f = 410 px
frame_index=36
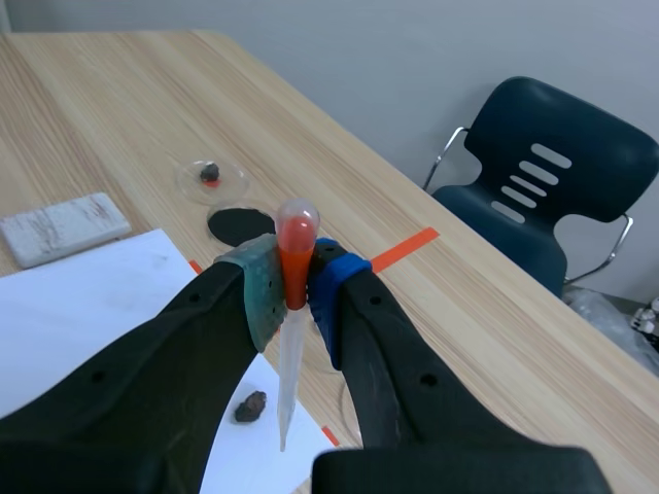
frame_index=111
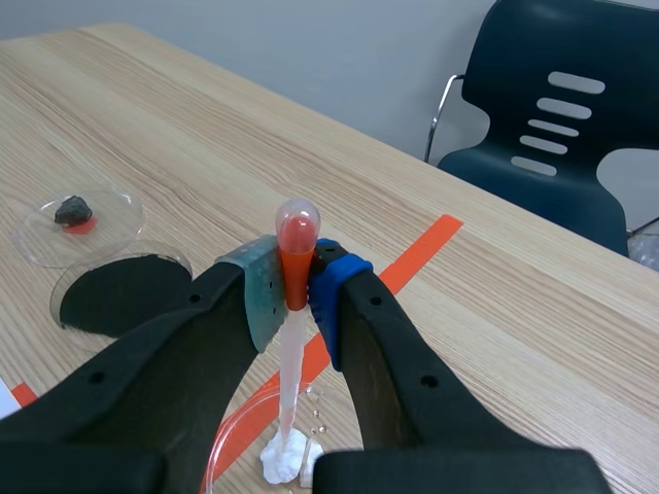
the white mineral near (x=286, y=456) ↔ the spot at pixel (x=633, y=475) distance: 19 centimetres.
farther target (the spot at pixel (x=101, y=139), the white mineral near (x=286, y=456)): The spot at pixel (x=101, y=139).
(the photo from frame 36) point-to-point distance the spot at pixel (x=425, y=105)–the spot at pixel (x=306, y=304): 119 centimetres.
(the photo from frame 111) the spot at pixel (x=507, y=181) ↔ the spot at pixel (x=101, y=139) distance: 84 centimetres.
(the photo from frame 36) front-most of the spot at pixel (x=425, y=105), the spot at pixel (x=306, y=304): The spot at pixel (x=306, y=304).
